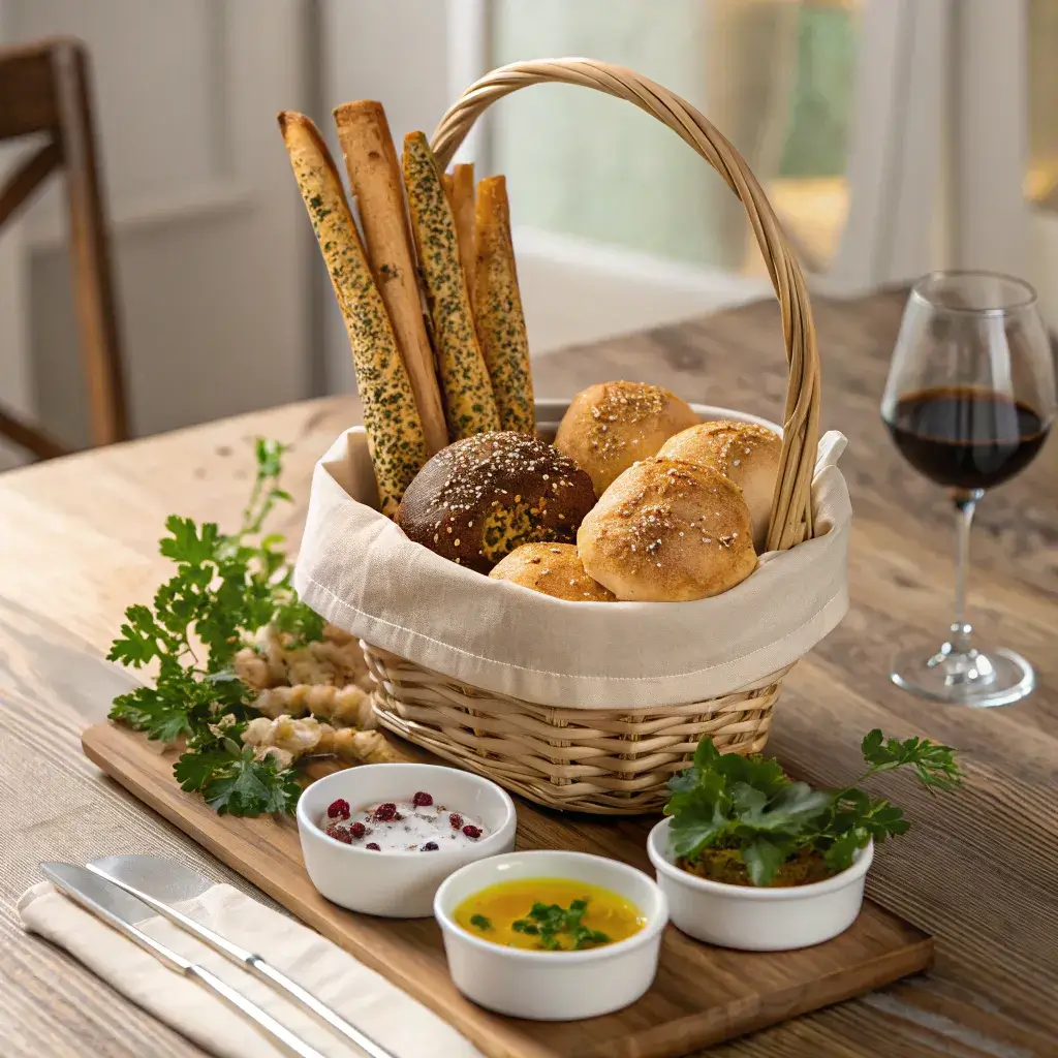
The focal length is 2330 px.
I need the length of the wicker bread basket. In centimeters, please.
29.6 centimetres
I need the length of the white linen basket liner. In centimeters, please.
22.3 centimetres
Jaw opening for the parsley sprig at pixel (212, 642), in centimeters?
9.4 centimetres
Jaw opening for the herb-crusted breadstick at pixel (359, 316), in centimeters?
1.8 centimetres
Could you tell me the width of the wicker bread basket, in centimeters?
19.3 centimetres
